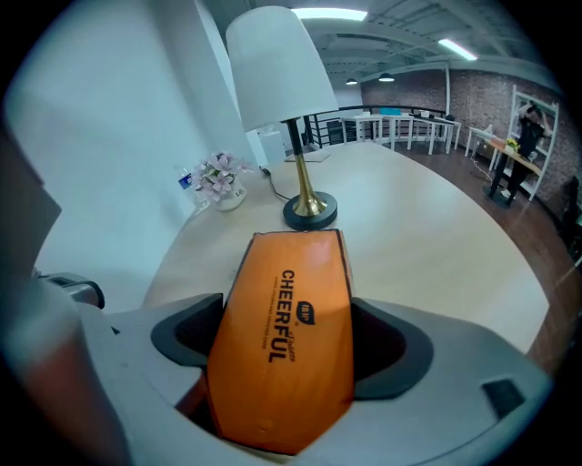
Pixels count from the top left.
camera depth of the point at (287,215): 0.316 m
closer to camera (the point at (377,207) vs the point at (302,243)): the point at (302,243)
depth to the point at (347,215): 0.295 m
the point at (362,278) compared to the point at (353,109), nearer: the point at (362,278)
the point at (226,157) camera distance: 0.351 m
